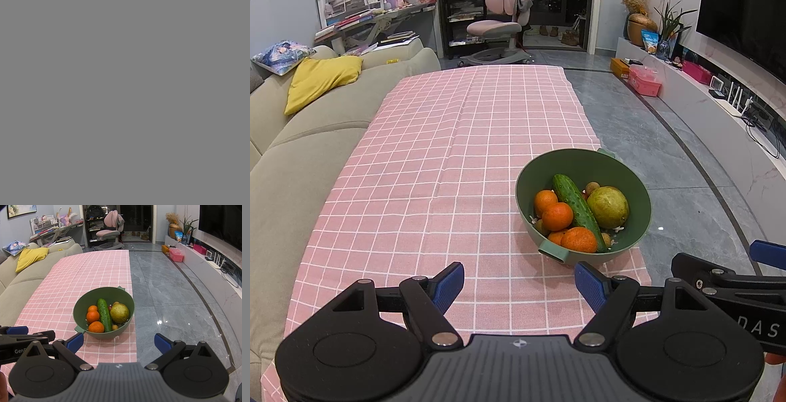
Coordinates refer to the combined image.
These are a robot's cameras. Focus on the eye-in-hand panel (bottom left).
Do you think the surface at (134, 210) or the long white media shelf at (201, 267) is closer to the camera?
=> long white media shelf at (201, 267)
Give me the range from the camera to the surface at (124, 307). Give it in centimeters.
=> 36.8
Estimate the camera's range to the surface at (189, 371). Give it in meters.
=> 0.046
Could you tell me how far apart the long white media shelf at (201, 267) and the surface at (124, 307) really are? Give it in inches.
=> 58.5
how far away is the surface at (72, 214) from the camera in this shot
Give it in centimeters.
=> 187.9
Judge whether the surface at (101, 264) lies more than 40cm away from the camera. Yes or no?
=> Yes
